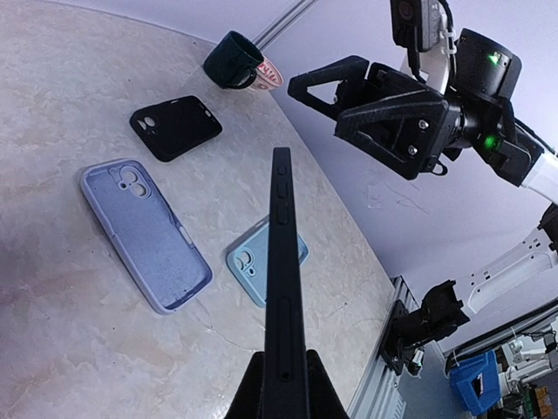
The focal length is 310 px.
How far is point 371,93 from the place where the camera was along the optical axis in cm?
25.1

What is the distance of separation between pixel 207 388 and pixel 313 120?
2.195 ft

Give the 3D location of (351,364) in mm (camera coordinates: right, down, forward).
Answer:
(104, 223, 400)

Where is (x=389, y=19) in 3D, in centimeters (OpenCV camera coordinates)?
(26.8, -46.6, 62.3)

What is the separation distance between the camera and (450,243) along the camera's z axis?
2.196 ft

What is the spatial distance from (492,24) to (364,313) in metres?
0.696

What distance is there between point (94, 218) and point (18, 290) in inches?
3.77

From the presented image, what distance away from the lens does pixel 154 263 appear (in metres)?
0.258

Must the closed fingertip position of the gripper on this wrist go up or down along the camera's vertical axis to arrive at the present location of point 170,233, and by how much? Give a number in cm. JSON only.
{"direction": "up", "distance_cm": 2.8}

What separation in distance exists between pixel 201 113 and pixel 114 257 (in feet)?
0.913

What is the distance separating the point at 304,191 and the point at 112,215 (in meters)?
0.383

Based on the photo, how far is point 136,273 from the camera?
23.4cm

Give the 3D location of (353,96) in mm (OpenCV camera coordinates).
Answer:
(65, -100, 254)

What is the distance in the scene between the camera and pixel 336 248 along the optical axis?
55.1cm

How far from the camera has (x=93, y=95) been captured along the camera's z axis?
299 mm

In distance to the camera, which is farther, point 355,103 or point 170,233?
point 170,233

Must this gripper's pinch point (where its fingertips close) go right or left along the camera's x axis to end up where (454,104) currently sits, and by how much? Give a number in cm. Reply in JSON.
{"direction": "right", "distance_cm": 12.7}

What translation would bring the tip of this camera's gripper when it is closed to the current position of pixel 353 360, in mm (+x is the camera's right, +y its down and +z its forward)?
(107, 171, 314)

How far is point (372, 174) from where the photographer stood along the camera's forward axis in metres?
0.731

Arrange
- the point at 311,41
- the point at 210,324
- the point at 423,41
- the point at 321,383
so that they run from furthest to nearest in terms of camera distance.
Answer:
the point at 311,41 → the point at 210,324 → the point at 423,41 → the point at 321,383

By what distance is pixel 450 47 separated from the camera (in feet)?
0.625

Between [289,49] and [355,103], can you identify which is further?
[289,49]

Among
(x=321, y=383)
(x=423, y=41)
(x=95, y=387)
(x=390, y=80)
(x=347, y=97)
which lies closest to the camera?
(x=321, y=383)

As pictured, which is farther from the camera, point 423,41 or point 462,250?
point 462,250

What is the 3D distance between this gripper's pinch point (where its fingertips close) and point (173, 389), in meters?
0.171

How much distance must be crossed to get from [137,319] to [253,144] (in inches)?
14.57

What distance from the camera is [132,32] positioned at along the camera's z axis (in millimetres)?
422
